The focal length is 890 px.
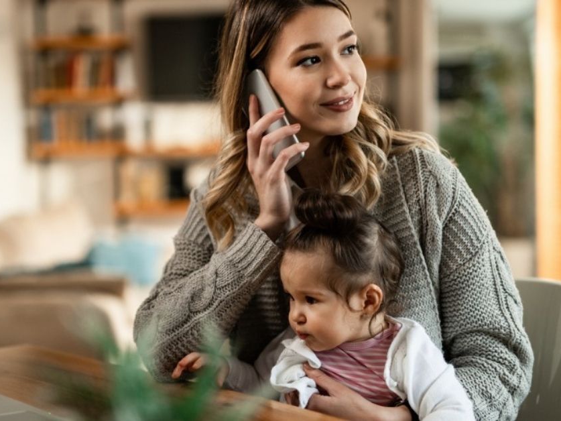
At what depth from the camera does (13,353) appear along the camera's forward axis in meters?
1.54

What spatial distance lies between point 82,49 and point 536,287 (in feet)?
17.8

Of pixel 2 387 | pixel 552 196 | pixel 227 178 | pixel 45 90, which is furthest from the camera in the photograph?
pixel 45 90

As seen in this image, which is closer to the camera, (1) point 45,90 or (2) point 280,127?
(2) point 280,127

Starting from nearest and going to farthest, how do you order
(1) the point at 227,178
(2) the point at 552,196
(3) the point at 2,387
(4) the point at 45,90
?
1. (3) the point at 2,387
2. (1) the point at 227,178
3. (2) the point at 552,196
4. (4) the point at 45,90

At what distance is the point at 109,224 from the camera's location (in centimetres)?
668

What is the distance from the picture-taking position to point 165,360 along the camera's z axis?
1.43m

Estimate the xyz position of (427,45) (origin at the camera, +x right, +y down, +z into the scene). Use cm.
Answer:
(103, -115, 629)

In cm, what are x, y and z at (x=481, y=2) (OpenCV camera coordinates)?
(168, -174, 756)

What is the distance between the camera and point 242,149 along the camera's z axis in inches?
63.3

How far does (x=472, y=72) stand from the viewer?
747 cm

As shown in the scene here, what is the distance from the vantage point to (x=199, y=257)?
1613 mm

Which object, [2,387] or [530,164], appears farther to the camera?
[530,164]

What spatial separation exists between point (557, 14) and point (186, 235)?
4.26 m

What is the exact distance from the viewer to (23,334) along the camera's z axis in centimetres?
392

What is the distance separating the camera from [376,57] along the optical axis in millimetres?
6512

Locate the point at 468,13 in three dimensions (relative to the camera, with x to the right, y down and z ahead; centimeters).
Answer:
(161, -169, 775)

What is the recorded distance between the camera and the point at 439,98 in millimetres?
7634

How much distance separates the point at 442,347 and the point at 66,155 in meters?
5.48

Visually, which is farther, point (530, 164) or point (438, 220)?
point (530, 164)

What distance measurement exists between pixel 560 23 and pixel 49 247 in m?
3.25

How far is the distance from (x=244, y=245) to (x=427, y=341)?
0.32 m

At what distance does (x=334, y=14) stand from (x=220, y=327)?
549 mm
